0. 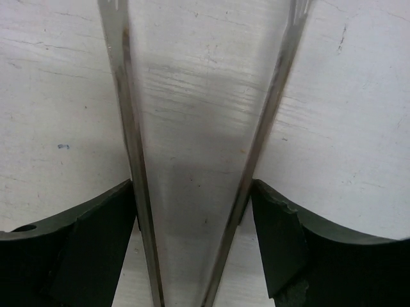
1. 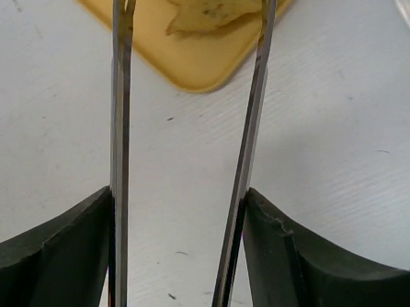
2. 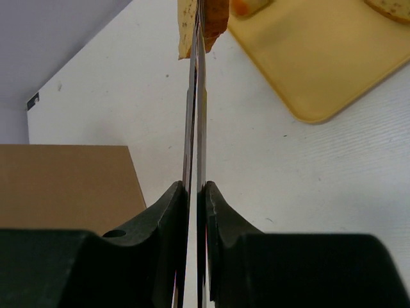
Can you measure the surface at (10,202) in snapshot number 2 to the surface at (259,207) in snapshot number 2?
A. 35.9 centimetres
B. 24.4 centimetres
A
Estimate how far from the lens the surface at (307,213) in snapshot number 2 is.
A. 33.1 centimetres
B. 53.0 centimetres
A
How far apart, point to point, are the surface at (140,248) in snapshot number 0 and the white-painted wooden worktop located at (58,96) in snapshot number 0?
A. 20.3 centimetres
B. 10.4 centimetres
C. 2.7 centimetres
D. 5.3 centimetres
B
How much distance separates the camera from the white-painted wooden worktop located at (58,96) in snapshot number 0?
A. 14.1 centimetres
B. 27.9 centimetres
A
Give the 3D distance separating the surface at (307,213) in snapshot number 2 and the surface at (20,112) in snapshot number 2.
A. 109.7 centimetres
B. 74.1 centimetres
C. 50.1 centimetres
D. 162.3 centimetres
A
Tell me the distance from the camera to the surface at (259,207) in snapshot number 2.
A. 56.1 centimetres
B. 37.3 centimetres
B
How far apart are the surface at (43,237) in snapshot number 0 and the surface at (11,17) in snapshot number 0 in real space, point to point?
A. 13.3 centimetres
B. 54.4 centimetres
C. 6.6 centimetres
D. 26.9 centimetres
A
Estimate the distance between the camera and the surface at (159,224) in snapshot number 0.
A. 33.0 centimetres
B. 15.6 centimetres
B
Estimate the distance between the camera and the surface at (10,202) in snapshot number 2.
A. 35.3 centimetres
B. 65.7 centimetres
A
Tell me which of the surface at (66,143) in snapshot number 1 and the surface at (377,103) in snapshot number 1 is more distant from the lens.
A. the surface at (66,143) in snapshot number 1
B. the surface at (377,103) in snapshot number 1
A
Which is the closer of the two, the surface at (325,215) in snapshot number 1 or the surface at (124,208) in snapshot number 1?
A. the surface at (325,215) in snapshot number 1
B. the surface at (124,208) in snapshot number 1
A
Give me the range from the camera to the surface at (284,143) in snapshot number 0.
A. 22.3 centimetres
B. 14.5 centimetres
B
